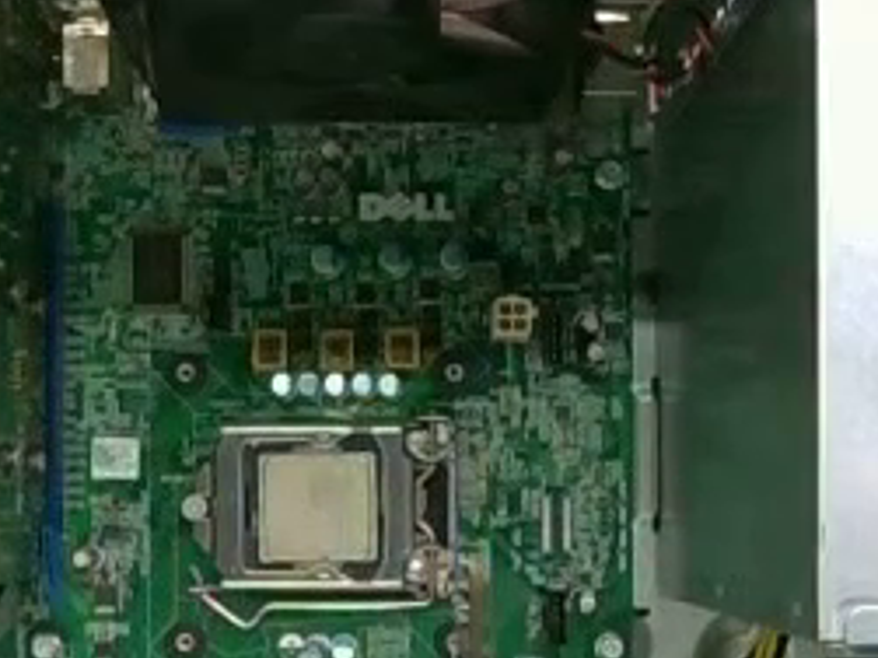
Q: Suppose a robot must pull the motherboard located at column 155, row 418, not push it, so it ends up further off-centre in the image. Which side of the motherboard located at column 155, row 418 should the gripper hold, left or right?
A: Left.
Q: Is the part of the motherboard located at column 155, row 418 lost if only the right half of the frame is kept?
A: Yes.
